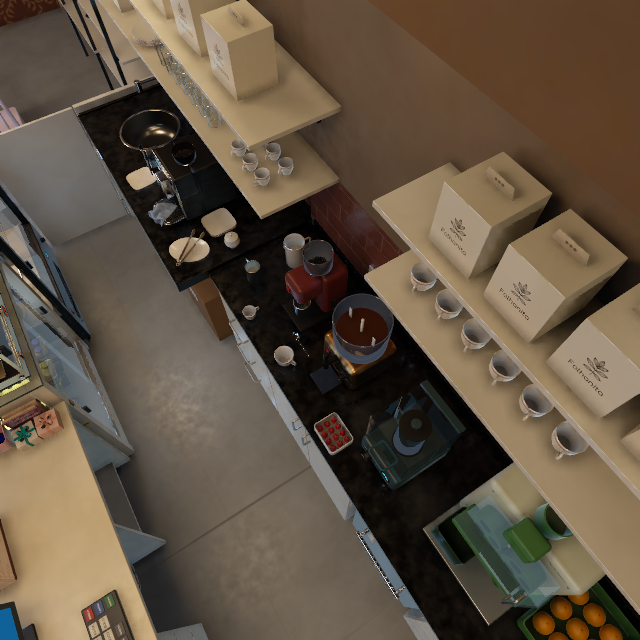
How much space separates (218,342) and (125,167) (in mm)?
1186

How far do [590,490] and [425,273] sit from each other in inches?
29.29

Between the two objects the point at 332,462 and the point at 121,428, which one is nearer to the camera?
the point at 332,462

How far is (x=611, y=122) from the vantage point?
24.65 inches

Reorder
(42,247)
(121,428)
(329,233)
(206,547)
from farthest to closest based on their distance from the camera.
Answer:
(42,247), (121,428), (206,547), (329,233)

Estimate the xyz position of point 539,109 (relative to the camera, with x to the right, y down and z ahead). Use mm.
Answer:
(319, -306, 710)

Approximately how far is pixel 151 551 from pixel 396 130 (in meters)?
2.394

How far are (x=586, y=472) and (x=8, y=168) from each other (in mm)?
3376

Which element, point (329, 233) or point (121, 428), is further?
point (121, 428)

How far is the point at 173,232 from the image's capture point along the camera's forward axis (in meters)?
2.489

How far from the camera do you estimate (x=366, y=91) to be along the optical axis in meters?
1.528

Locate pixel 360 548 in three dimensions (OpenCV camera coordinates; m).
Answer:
(0.215, 1.215, 2.599)

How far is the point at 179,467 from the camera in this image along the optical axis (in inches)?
111.01

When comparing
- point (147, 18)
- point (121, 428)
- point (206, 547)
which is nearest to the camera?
point (147, 18)

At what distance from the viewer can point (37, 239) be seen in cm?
321.1

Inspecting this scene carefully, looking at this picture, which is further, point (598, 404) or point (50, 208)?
point (50, 208)

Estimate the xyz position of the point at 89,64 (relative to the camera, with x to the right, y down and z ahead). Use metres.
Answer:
(-2.211, -2.451, 4.689)

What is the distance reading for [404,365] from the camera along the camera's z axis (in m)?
2.133

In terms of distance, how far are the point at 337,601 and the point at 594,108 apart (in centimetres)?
252.6

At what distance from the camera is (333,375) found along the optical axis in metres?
2.100

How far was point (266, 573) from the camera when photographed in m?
2.548

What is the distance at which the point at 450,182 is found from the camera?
1.047 meters

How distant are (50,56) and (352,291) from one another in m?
4.424
